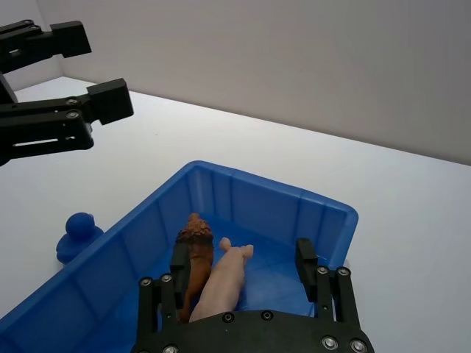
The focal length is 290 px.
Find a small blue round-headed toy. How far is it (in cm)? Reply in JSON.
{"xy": [77, 234], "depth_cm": 29.1}
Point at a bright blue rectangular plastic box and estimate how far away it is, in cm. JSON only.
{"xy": [274, 186], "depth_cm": 27.6}
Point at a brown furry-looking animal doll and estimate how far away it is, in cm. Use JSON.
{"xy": [196, 249], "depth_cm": 23.4}
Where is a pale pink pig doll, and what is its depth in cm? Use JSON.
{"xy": [229, 274], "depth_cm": 22.6}
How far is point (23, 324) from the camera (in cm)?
18.6
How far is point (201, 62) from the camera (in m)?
0.548
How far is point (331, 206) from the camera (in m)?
0.252
